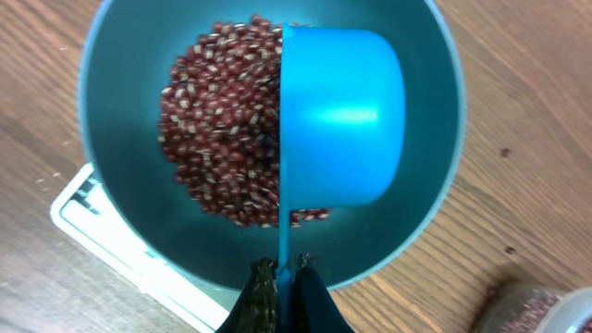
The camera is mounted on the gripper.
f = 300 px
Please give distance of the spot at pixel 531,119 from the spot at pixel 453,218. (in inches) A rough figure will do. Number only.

5

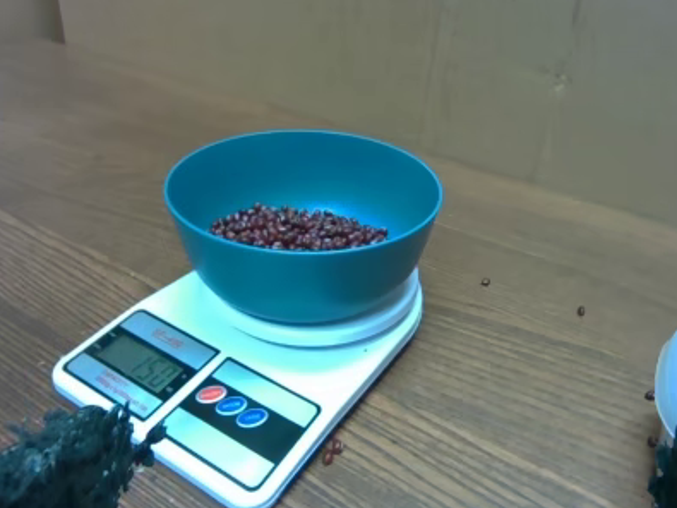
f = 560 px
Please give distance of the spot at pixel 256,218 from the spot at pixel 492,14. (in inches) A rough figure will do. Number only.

14

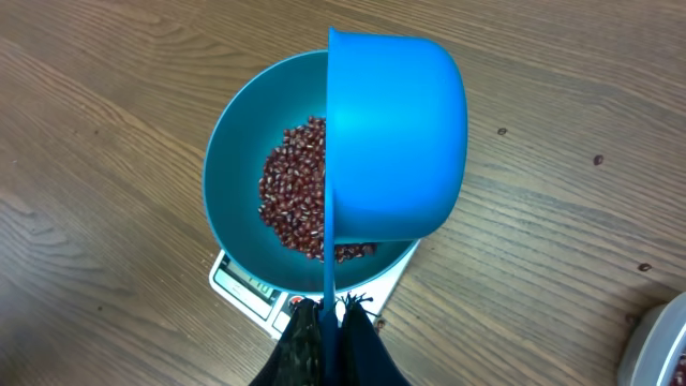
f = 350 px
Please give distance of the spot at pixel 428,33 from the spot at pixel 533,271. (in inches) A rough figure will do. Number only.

9

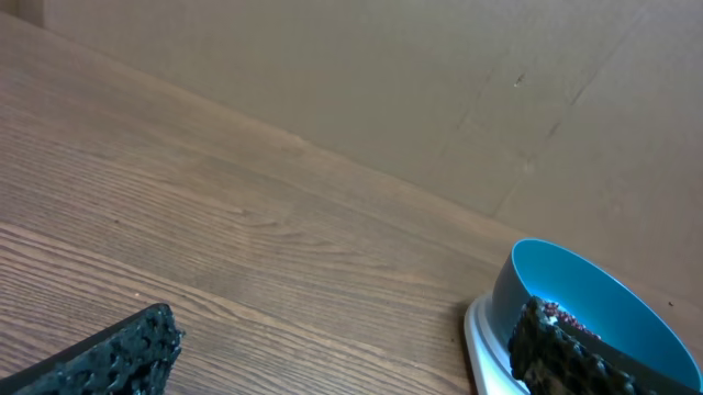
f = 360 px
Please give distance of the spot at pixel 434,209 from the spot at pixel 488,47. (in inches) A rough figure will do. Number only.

10

